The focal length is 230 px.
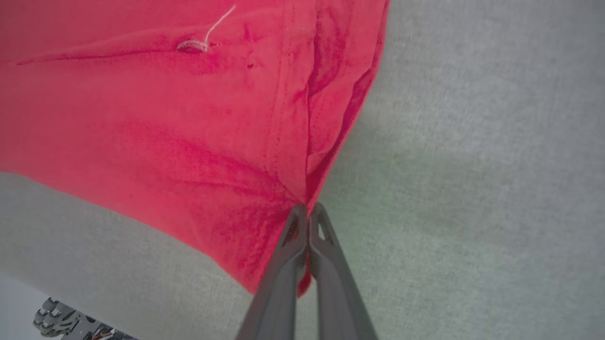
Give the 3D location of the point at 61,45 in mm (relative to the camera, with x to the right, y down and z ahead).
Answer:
(-173, -90, 159)

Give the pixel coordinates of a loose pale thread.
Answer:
[220, 19]

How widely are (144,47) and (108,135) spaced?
0.07m

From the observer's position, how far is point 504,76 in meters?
0.13

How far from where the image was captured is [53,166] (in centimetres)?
17.5

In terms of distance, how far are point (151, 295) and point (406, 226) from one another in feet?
0.66

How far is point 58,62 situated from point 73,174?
83mm

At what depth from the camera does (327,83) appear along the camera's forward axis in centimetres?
13.3

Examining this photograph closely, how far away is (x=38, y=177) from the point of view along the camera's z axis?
0.18 meters

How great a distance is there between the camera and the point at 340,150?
133 mm

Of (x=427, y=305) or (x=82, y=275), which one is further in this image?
(x=82, y=275)

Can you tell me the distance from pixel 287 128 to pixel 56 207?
21.7cm

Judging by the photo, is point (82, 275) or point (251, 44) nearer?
point (251, 44)

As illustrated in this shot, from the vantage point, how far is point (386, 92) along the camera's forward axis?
0.14 metres

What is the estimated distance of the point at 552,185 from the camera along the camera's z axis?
13.1 centimetres

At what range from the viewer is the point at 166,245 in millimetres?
174

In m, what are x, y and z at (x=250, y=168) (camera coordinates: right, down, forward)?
(-0.032, 0.000, 0.145)
